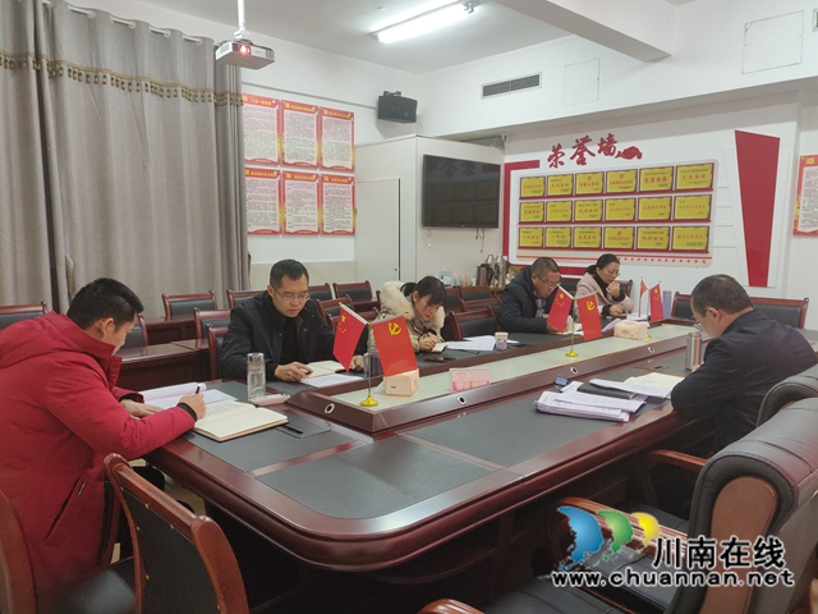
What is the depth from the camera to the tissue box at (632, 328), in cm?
356.8
